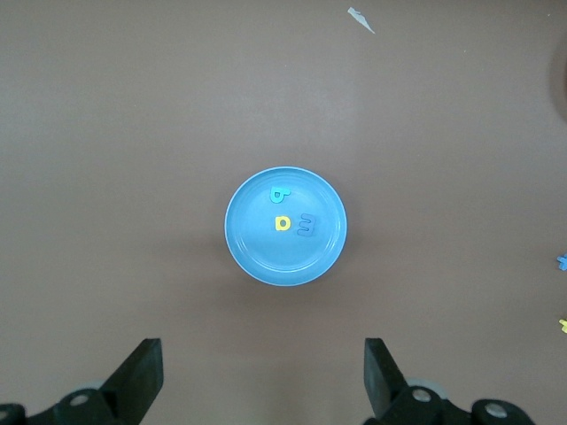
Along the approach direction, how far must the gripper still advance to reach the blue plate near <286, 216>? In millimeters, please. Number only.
410
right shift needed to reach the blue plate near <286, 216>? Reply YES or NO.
YES
